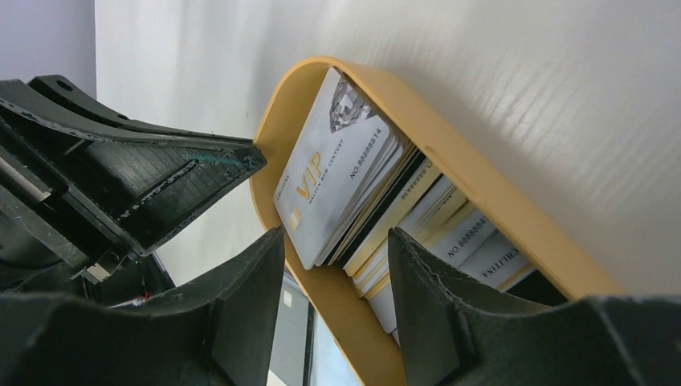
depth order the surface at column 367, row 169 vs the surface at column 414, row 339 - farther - the surface at column 367, row 169
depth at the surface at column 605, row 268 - 122 mm
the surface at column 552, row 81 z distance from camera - 127 mm
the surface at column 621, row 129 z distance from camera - 115 mm
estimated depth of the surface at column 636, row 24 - 109 mm
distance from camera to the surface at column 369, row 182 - 146 mm
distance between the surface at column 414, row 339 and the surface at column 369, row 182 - 69 mm
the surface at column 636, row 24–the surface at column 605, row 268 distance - 81 mm
